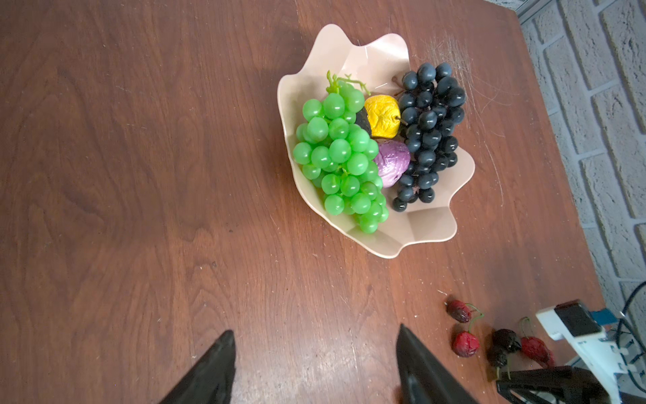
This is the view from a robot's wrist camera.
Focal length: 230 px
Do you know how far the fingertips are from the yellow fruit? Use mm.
about 251 millimeters
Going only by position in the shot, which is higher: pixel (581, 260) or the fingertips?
pixel (581, 260)
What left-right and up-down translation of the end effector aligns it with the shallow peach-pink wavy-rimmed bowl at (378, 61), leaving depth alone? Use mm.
right by 81 millimeters, up by 116 millimeters
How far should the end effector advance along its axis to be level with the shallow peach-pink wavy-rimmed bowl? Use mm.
about 276 millimeters
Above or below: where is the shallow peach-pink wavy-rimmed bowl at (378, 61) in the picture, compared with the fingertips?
above
